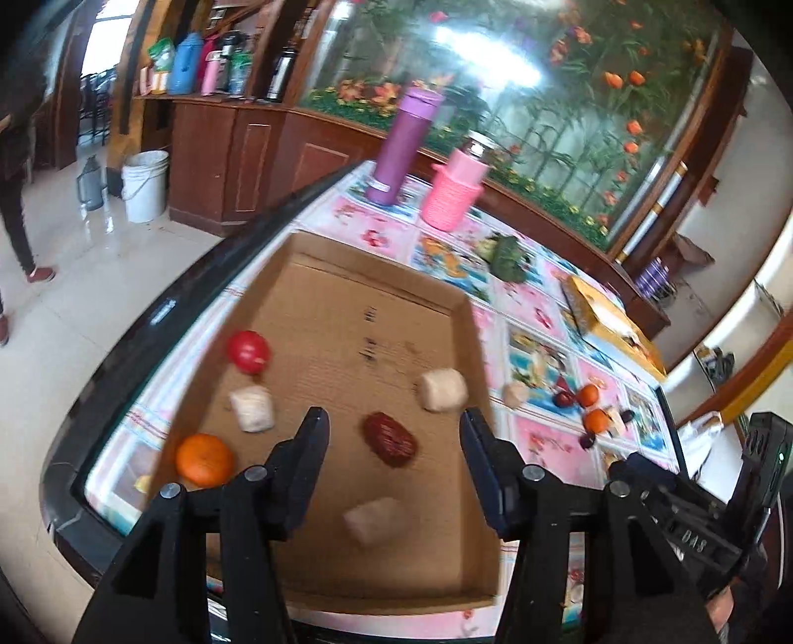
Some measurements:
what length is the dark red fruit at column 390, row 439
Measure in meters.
approximately 0.045 m
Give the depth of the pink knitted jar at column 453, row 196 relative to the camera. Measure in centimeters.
approximately 47.0 cm
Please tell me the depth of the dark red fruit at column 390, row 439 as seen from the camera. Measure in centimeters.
approximately 19.3 cm
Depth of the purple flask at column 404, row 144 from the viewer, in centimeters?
approximately 42.9 cm
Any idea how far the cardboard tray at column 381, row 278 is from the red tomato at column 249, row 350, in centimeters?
approximately 17.3 cm
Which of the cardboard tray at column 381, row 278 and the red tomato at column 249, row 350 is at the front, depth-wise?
the red tomato
